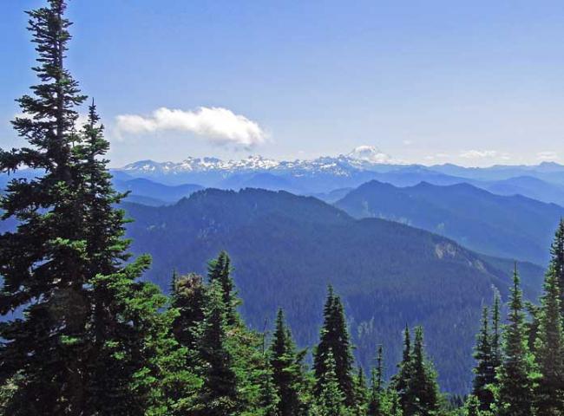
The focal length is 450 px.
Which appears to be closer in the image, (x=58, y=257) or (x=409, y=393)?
(x=58, y=257)

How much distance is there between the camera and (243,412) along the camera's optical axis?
719 inches

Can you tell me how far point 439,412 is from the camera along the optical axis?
33.9 m

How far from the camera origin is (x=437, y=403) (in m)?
34.3

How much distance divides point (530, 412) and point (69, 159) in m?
21.5

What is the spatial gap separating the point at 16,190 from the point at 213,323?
9086 millimetres

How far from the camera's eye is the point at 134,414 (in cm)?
1428

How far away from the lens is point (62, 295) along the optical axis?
46.4 feet

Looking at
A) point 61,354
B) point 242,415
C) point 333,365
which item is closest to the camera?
point 61,354

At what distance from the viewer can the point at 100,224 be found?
1538 cm

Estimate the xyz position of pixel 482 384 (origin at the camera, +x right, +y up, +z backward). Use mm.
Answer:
(15449, -13640, -34719)

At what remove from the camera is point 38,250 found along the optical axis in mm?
14406

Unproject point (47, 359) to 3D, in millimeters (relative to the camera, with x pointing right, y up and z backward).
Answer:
(-7148, -4611, -13688)

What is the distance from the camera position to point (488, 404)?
3525 cm

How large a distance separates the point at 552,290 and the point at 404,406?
19.4m

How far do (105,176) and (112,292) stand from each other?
3.98 metres

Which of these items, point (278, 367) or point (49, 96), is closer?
point (49, 96)

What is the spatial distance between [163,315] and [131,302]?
1.53 m

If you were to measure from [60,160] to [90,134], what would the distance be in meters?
1.38

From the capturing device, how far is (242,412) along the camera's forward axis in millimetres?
18250

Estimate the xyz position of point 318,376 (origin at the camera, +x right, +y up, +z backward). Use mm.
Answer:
(3520, -16498, -43938)

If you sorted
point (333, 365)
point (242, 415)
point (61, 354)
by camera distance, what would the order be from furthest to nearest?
point (333, 365), point (242, 415), point (61, 354)

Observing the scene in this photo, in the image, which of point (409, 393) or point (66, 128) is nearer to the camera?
point (66, 128)
